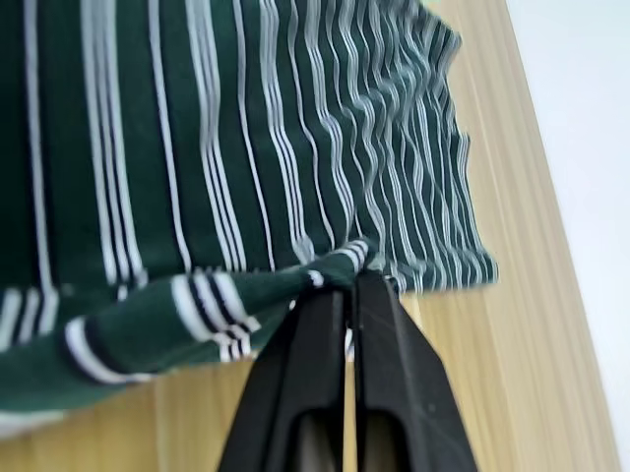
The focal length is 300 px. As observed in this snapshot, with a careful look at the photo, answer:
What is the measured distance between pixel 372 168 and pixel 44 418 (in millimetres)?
217

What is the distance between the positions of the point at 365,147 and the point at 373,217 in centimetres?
5.2

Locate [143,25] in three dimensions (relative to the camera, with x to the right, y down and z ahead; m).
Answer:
(-0.078, -0.099, 0.128)

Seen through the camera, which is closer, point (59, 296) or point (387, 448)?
point (387, 448)

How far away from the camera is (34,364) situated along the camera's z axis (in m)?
0.095

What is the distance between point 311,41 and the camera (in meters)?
0.202

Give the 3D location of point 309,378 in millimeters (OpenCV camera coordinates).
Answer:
(-3, 25, 60)

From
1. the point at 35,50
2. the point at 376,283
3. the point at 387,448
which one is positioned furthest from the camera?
the point at 35,50

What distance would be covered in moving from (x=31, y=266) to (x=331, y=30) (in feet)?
0.754

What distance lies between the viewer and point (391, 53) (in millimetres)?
271

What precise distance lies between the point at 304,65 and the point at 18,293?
190 millimetres

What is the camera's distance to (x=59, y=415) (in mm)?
114

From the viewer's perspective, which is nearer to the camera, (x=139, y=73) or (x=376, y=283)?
(x=376, y=283)

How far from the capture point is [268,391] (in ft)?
0.198

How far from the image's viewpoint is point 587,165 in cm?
50.9

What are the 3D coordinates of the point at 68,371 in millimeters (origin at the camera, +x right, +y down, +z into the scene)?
(-80, 37, 93)

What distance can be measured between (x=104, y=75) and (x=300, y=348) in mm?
138

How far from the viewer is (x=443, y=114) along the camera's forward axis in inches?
12.91

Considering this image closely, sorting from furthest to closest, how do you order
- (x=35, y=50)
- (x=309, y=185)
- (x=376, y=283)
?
(x=309, y=185), (x=35, y=50), (x=376, y=283)

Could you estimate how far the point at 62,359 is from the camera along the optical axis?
92 millimetres

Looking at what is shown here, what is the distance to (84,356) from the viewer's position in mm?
91

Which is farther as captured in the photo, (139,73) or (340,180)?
(340,180)

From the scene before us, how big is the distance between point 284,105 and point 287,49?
40mm
